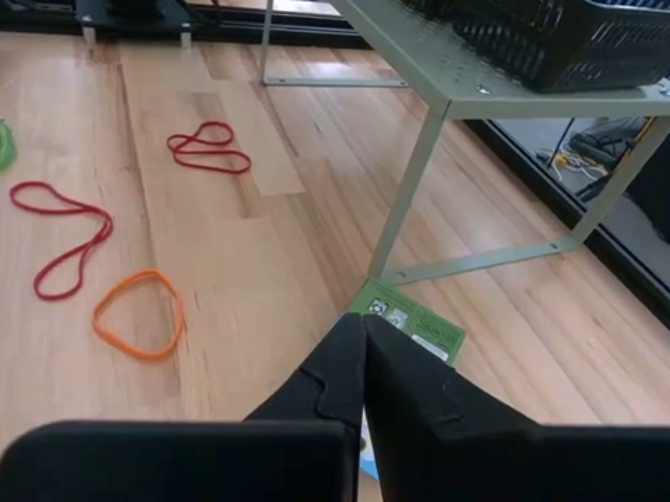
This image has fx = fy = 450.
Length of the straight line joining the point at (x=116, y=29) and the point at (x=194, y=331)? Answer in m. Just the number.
0.415
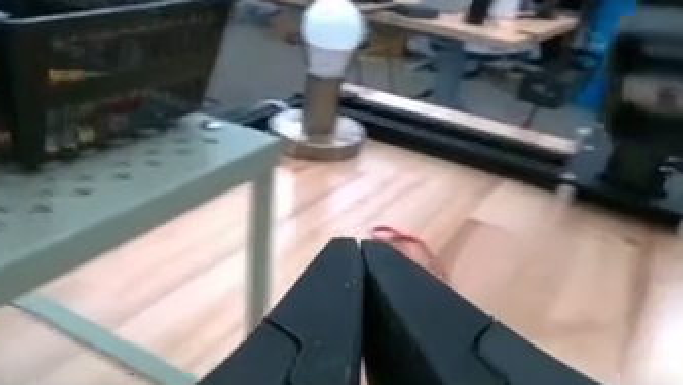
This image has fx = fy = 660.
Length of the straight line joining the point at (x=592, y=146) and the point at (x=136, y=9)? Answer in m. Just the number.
0.609
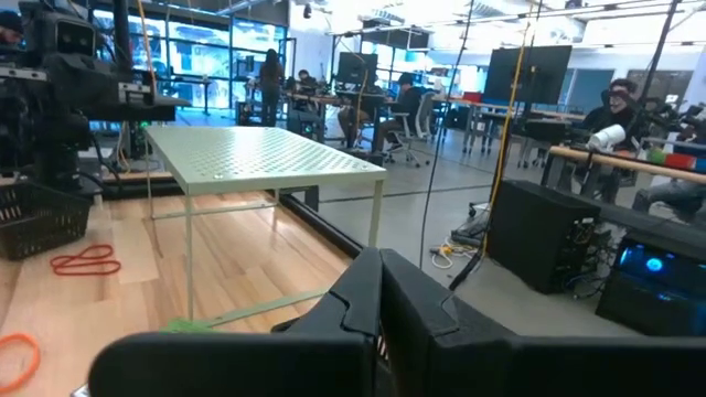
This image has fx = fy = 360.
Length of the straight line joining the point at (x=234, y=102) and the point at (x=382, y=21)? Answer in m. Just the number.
2.180
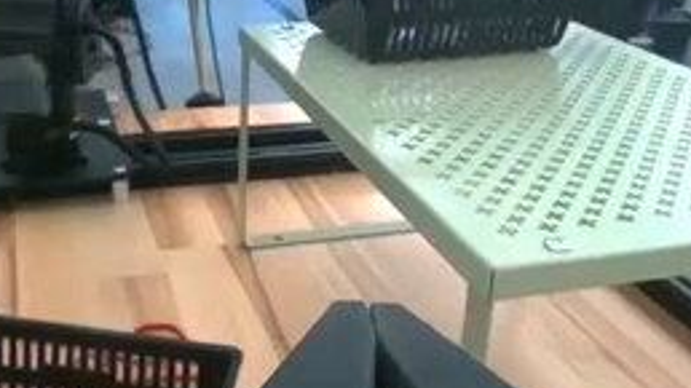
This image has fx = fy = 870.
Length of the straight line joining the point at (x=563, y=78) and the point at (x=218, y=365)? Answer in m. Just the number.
0.236
